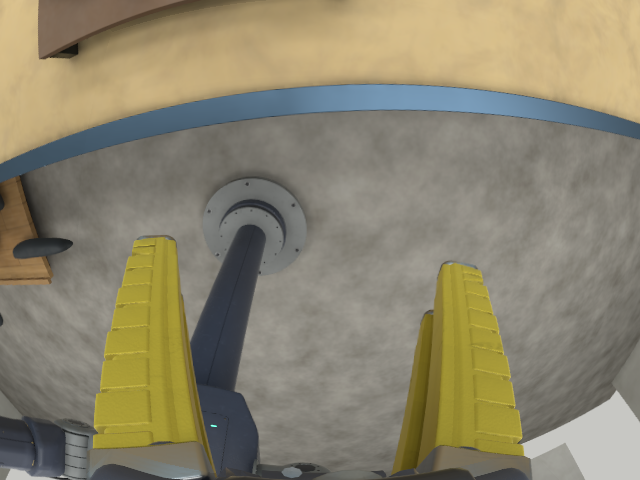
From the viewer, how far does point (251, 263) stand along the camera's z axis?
3.720 feet

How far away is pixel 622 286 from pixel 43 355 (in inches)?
230.35

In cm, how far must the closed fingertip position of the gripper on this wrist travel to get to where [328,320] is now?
178.3

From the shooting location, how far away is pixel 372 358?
204.5 centimetres

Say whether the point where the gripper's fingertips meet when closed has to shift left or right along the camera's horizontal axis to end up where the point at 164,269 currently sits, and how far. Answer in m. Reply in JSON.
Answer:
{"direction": "left", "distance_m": 0.052}

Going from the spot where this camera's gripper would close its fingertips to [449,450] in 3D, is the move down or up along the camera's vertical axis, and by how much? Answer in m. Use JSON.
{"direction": "down", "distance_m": 0.021}

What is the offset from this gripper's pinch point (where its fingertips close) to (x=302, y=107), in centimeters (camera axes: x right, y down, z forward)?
(-2.5, -25.7, 36.4)

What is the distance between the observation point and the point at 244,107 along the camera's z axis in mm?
502

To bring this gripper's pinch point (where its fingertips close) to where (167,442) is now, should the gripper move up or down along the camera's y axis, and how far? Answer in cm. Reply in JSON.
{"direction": "down", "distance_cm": 1.7}

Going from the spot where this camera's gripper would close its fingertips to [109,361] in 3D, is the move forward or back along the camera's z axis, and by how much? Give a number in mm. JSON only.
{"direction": "back", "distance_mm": 84}

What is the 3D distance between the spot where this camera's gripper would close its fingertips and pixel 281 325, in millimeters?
1807

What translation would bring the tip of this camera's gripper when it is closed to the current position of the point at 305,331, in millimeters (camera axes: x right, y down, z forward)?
(-86, 558, 1749)

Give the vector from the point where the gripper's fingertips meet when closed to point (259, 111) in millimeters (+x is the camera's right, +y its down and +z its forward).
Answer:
(-102, -251, 362)

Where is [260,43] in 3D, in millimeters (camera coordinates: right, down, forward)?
(-106, -351, 465)

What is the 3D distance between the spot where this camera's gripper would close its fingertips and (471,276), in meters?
0.076

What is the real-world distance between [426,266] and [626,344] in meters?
3.950

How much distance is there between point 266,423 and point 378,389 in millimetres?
1055

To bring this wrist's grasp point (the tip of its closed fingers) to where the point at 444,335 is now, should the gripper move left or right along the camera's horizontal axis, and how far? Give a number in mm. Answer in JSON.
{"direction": "right", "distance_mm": 46}

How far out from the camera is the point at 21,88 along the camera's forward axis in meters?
0.422

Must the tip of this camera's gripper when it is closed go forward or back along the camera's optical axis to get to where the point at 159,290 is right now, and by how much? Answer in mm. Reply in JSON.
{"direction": "back", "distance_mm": 54}
